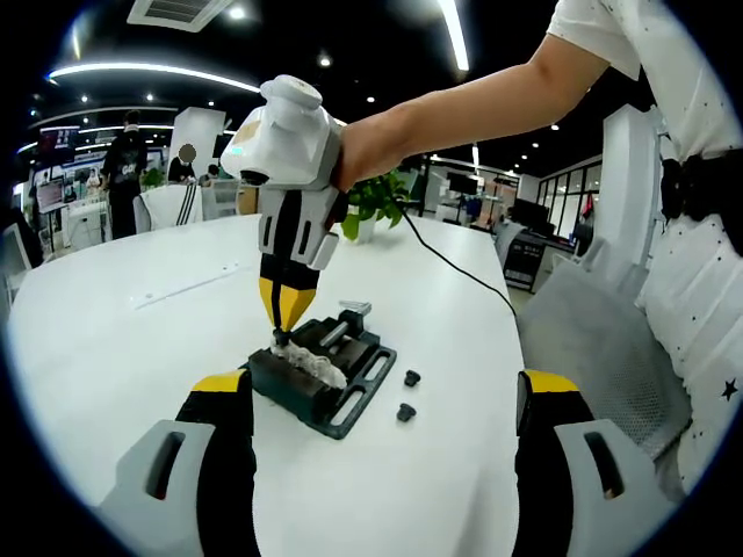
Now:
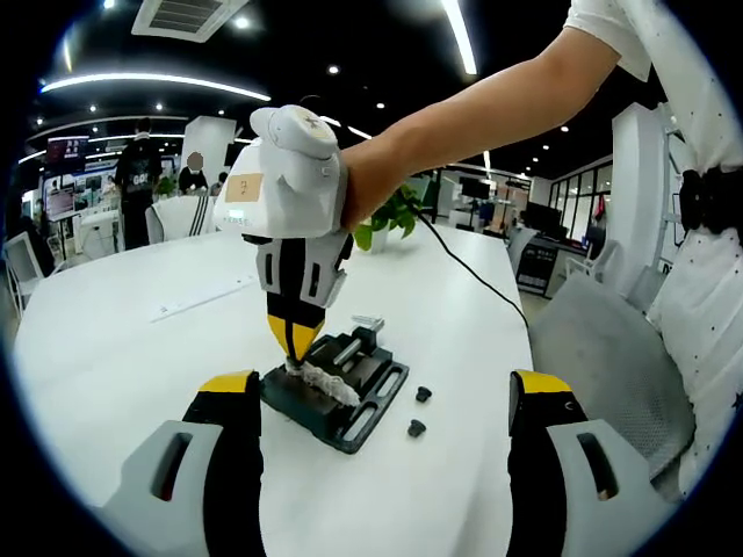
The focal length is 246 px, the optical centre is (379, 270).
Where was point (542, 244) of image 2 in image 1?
[529, 240]
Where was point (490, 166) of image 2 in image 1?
[478, 162]
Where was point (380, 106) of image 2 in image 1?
[370, 100]
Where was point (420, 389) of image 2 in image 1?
[409, 373]
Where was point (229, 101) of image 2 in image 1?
[220, 93]
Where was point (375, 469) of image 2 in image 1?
[364, 455]
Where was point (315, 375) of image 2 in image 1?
[300, 355]
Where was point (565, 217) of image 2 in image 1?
[553, 214]
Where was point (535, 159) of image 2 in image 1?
[524, 157]
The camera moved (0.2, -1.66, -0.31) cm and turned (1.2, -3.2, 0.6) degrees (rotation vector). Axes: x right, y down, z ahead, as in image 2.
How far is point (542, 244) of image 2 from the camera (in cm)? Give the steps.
Same point in image 1: (529, 240)
Lens distortion: too large to triangulate
Estimated depth: about 245.1 cm
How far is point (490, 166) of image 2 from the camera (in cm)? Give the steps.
Same point in image 1: (478, 162)
Lens distortion: too large to triangulate
Estimated depth: about 557.8 cm
